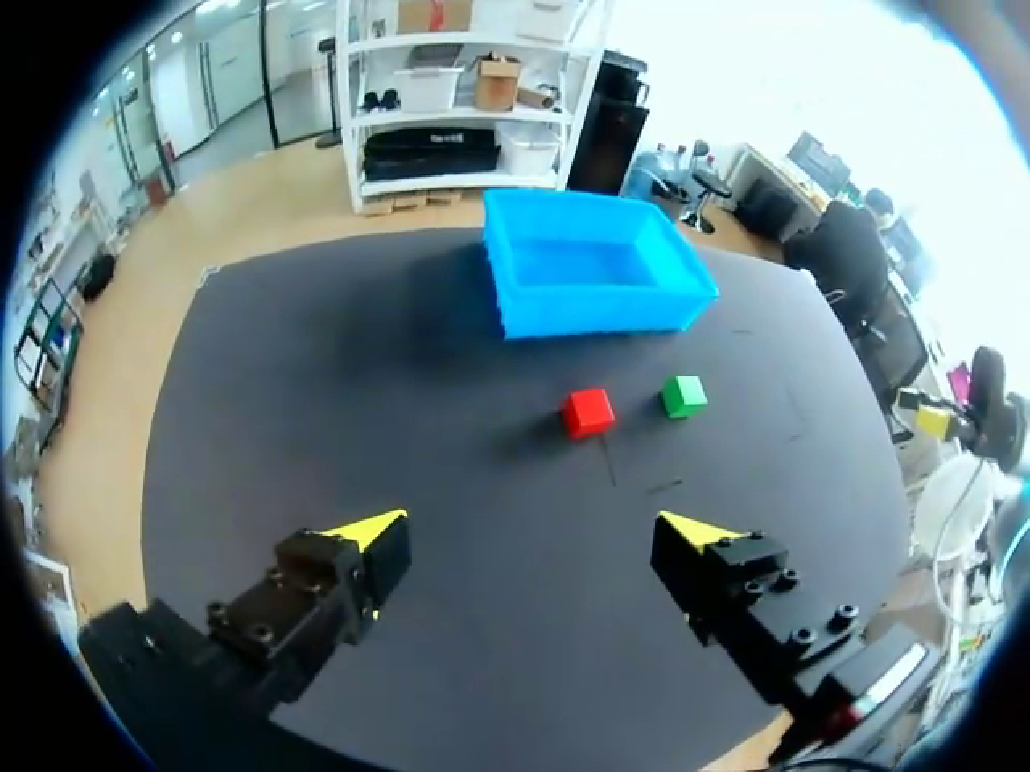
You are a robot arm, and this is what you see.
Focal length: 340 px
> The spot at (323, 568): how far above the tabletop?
17.9 cm
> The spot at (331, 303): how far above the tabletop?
0.0 cm
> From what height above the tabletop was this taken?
25.8 cm
